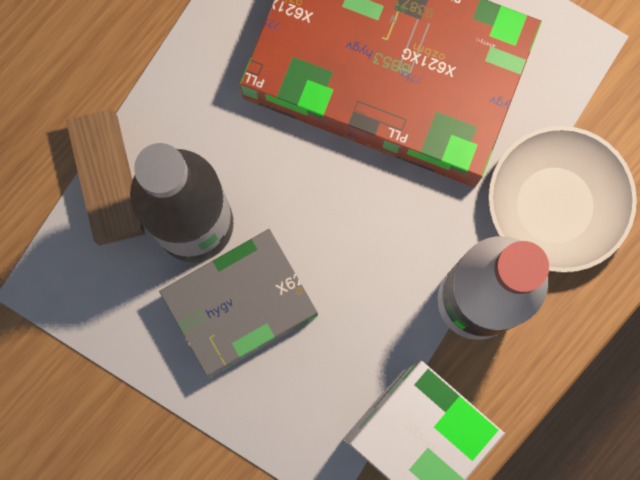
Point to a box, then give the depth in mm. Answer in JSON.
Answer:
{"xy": [238, 303], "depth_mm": 994}

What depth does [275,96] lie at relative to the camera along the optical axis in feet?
3.280

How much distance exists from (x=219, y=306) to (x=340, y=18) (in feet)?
0.752

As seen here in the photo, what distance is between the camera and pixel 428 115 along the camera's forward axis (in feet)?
3.274

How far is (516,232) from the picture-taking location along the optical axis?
1026 millimetres

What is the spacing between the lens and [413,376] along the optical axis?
0.813 metres

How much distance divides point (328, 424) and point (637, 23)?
39.0 cm

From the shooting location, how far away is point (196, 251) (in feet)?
3.191

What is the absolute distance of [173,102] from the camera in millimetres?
1049

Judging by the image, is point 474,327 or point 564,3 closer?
point 474,327

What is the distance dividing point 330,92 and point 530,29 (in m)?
0.155

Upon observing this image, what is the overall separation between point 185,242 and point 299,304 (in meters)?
0.116

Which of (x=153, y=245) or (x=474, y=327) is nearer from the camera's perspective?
(x=474, y=327)

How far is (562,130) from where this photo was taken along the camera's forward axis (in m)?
1.011

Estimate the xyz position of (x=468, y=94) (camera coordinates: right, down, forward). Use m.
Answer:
(0.108, -0.106, 1.000)

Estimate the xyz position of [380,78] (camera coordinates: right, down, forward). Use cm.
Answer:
(4.4, -11.8, 100.1)

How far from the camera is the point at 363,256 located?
1034mm

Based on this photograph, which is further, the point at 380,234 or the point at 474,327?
the point at 380,234
